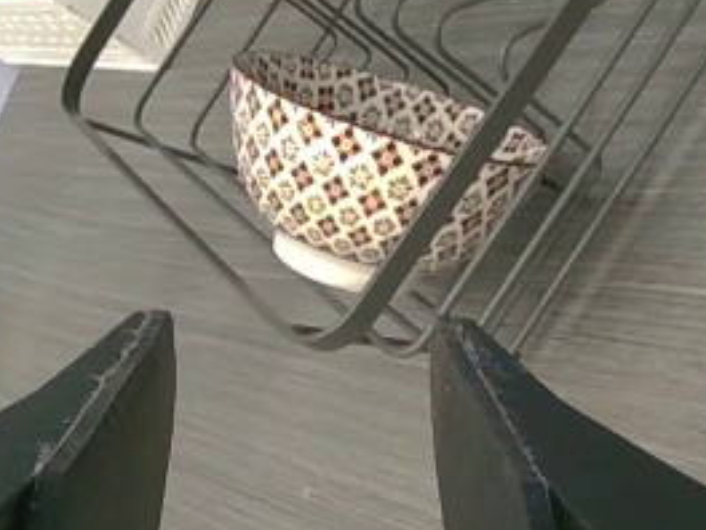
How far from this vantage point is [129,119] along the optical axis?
25.77 inches

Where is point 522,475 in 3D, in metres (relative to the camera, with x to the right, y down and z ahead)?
(0.014, 0.018, 0.089)

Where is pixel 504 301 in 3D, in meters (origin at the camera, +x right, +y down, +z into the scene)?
(0.056, 0.013, 0.396)

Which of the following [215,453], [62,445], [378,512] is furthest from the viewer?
[215,453]

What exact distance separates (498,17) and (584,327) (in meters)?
0.158

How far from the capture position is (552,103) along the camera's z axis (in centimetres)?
41.6

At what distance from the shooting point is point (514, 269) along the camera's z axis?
360 millimetres

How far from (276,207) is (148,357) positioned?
0.689 feet

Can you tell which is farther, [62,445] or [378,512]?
[378,512]

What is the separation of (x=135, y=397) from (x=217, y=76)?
50.3cm

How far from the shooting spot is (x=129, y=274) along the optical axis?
0.586 meters

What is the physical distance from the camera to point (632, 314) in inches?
14.07

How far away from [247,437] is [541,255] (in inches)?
6.33

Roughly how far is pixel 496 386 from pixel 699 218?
26.2 cm

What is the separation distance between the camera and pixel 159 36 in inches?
25.28

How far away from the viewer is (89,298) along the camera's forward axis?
0.607m

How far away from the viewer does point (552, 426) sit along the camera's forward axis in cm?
10.1

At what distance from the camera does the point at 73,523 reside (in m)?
0.088

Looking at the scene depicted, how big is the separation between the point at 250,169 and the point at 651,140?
0.144 m

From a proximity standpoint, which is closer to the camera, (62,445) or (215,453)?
(62,445)

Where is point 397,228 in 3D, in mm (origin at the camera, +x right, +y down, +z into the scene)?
(13, -11, 321)

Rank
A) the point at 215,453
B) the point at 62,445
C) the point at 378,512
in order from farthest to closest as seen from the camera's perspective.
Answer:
the point at 215,453 > the point at 378,512 > the point at 62,445
